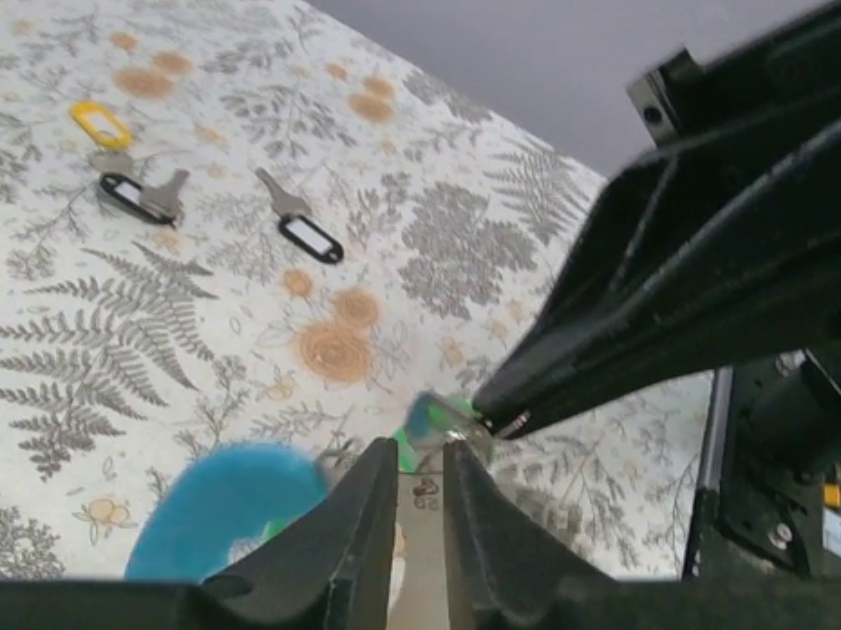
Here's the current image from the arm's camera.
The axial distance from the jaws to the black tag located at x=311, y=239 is 27.1 cm.
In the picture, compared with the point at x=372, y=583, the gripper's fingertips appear higher.
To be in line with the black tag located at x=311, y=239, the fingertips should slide 7.4 cm to the left.
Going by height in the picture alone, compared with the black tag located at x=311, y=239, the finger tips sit lower.
